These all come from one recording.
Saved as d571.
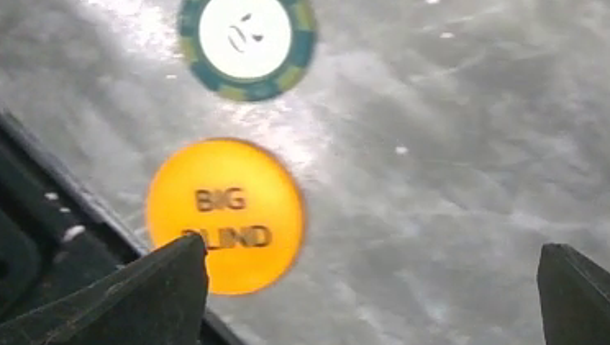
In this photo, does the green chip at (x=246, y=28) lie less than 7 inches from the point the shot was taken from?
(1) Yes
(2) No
(2)

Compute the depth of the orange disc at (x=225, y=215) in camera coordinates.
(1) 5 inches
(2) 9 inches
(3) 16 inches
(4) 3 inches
(2)

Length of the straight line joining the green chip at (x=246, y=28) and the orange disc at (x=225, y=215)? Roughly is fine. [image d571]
2 inches.

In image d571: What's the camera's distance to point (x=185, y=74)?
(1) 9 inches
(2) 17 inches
(1)

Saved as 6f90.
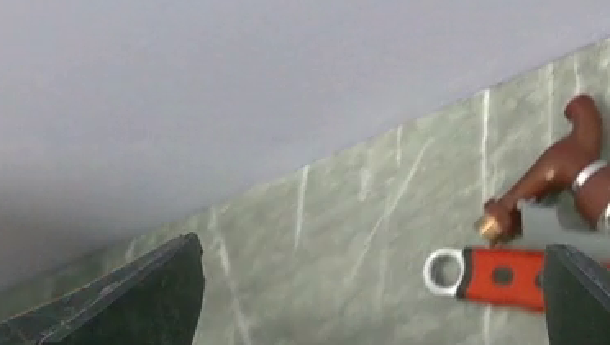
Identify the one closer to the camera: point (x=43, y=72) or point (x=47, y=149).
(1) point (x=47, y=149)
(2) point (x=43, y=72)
(2)

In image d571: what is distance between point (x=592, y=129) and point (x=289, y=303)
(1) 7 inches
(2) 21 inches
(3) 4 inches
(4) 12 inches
(3)

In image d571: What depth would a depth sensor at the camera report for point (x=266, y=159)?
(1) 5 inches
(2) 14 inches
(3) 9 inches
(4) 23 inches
(3)

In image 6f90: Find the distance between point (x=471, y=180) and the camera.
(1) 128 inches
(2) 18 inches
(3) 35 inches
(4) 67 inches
(2)

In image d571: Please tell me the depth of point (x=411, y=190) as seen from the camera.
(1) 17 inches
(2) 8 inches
(2)

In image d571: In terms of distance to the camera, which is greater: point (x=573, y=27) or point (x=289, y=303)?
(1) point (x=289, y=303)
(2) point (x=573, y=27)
(1)

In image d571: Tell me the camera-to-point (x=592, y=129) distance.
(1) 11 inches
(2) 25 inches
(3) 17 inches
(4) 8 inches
(4)

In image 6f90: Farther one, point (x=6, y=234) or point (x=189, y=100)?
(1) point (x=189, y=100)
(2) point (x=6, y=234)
(2)

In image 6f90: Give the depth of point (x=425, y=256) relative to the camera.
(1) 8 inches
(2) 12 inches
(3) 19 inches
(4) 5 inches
(3)

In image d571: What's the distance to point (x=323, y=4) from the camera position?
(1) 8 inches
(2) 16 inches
(1)

